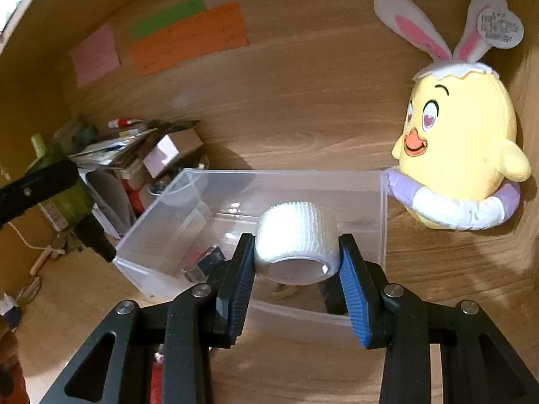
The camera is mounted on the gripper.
[request] Does the yellow chick plush have to move farther from or closer to the camera to get to the white tape roll?
[reply] closer
[request] Horizontally in the photo, is the path from the white tape roll to the yellow chick plush to the right or to the left?
[reply] right
[request] Is the white tape roll too wide to fit between the fingers when they open to 8.7 cm? True or false?
[reply] false
[request] Down or up in the picture: which way must the yellow chick plush go to end up at the white tape roll?
[reply] down
